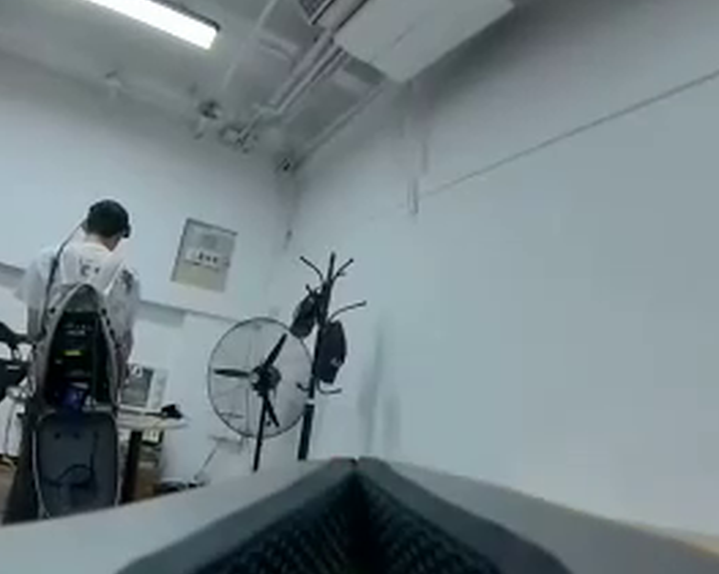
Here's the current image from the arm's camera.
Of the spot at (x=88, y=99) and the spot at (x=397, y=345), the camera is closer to the spot at (x=397, y=345).
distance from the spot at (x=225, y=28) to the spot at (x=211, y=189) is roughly 1.40 m
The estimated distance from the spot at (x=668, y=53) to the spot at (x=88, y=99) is 3.88 m.
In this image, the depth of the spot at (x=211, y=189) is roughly 3.42 m.
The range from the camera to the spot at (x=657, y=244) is 1.12 m.
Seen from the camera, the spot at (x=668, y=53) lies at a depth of 1.15 m.
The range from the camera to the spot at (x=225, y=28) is 2.44 m.
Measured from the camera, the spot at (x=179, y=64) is 2.76 m away.
